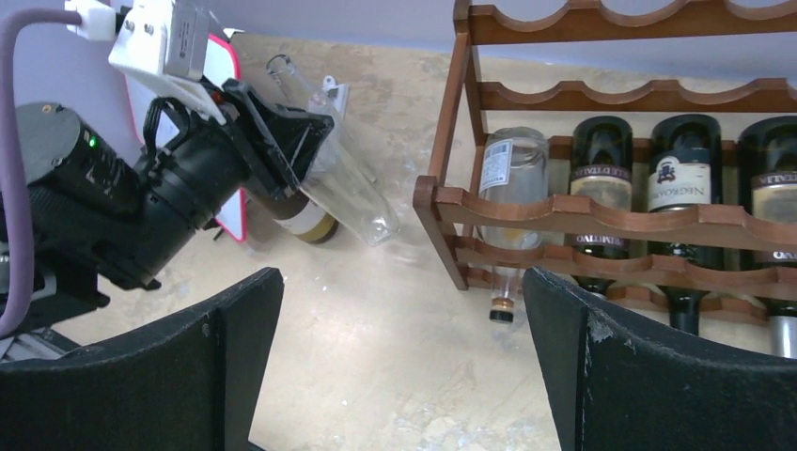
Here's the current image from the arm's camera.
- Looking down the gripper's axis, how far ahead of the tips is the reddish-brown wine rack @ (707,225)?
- 9.3 cm
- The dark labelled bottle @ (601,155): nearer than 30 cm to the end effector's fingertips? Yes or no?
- No
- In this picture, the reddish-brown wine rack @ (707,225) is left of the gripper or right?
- Right
